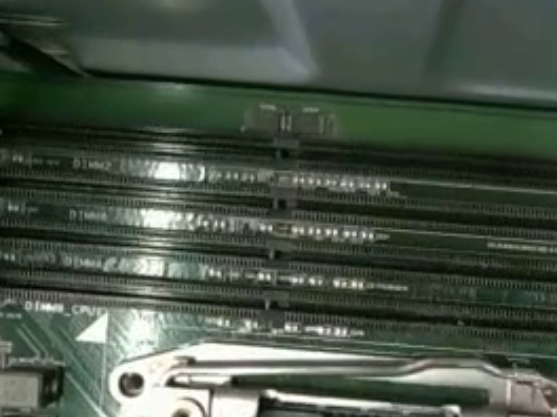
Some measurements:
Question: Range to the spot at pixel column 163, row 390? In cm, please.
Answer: 17.0 centimeters

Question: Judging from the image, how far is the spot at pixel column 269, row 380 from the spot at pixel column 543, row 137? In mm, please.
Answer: 74 millimeters

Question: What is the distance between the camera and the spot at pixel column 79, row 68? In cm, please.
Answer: 17.9 centimeters

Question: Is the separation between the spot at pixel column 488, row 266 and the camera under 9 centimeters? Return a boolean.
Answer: false

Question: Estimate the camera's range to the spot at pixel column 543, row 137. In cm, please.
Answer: 16.4 centimeters

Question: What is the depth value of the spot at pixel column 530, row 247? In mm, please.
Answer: 163 millimeters

